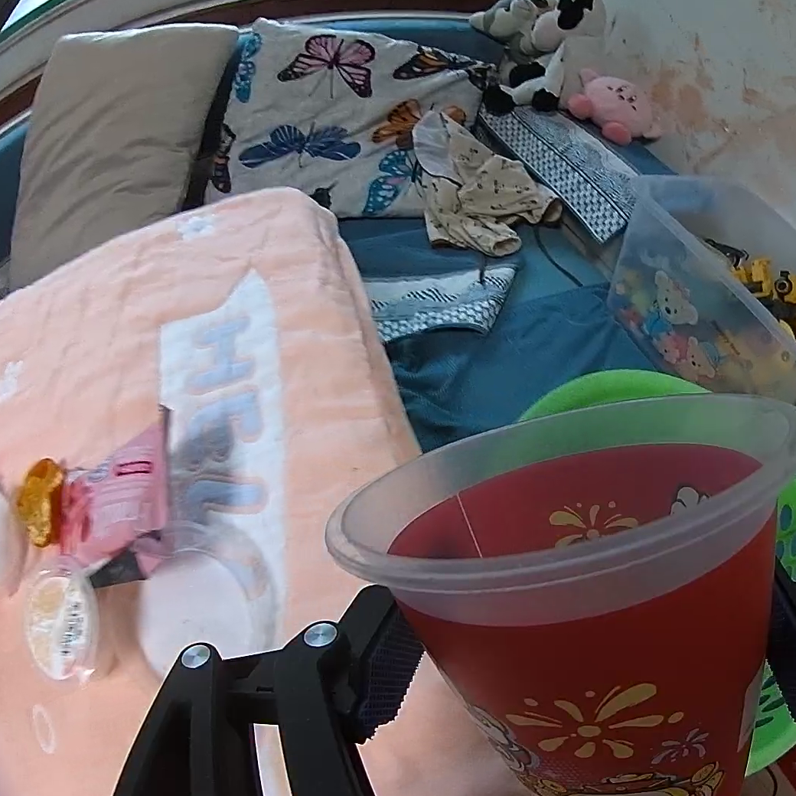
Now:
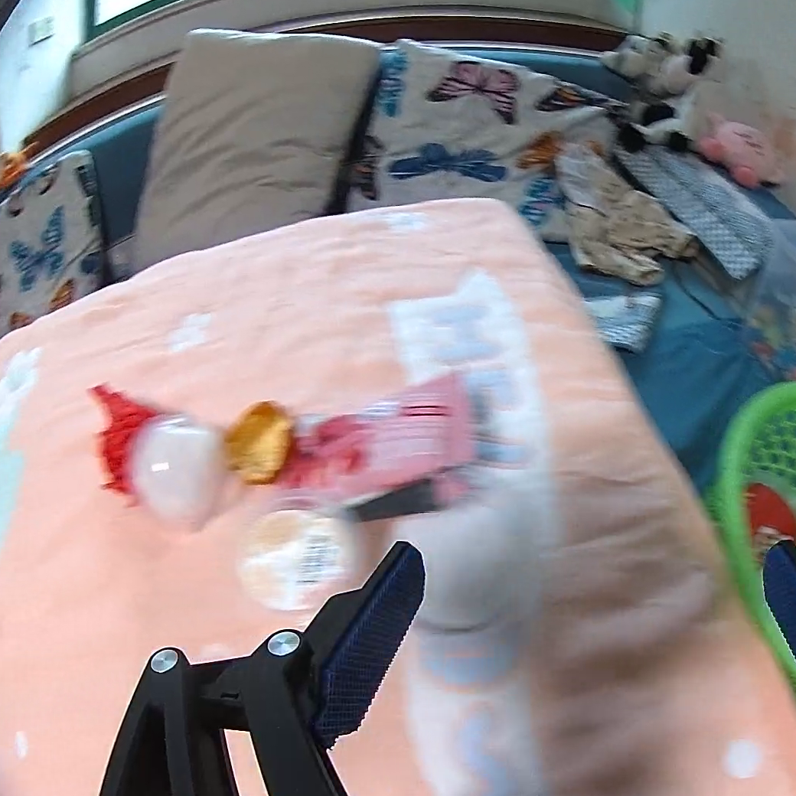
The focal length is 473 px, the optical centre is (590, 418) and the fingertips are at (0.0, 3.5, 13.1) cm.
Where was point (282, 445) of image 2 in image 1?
[49, 508]
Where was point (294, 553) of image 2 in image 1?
[60, 621]
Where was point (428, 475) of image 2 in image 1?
[130, 544]
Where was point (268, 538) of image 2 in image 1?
[43, 606]
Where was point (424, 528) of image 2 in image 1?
[155, 592]
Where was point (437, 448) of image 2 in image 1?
[136, 513]
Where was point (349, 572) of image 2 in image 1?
[87, 643]
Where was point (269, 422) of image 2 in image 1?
[43, 482]
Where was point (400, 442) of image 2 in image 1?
[111, 507]
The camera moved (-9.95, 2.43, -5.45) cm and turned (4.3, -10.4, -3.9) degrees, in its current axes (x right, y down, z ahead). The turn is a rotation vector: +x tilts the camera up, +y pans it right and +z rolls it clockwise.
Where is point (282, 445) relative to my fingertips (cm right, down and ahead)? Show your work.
In image 1: (49, 508)
Lens distortion: too large to triangulate
Depth by eye ≈ 22.2 cm
Right of the camera ≈ -17.2 cm
Down from the camera ≈ 1.5 cm
From the fingertips = (right, down, depth) - fingertips = (-17.2, 1.5, 22.2) - (0.0, 3.5, 13.1) = (-17.2, -2.0, 9.1) cm
Would the fingertips close on that exact spot? no
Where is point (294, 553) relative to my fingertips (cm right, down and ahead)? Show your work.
In image 1: (60, 621)
Lens distortion: too large to triangulate
Depth by eye ≈ 18.2 cm
Right of the camera ≈ -13.8 cm
Down from the camera ≈ 6.2 cm
From the fingertips = (right, down, depth) - fingertips = (-13.8, 6.2, 18.2) - (0.0, 3.5, 13.1) = (-13.8, 2.7, 5.1) cm
Would the fingertips close on that exact spot? no
